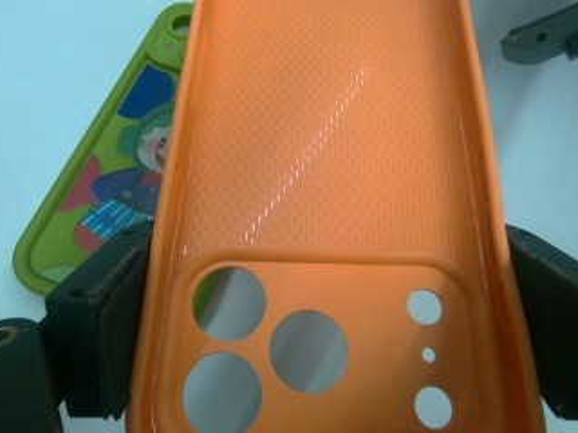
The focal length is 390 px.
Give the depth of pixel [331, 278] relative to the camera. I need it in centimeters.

8.2 cm

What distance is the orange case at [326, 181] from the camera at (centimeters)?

9.0 cm

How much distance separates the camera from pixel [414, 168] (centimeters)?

9.1 cm

